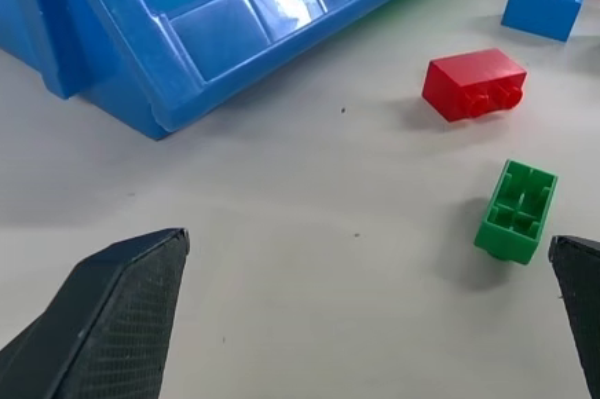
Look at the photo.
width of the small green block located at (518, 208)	0.017 m.
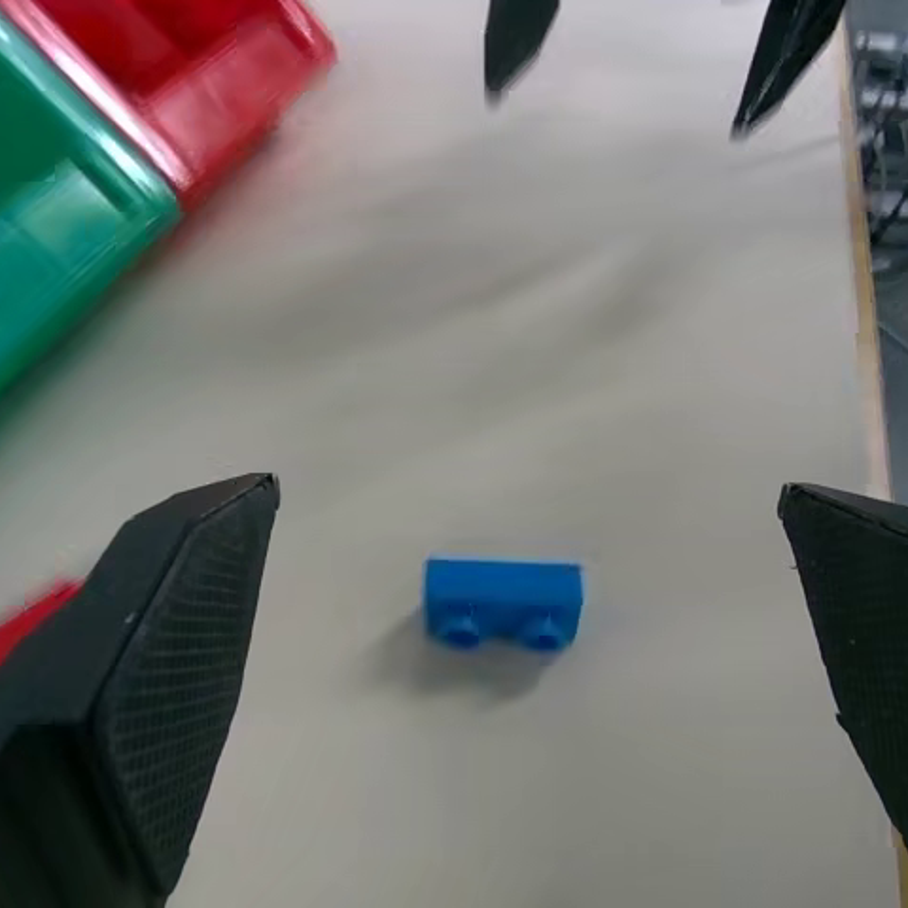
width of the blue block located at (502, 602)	0.017 m.
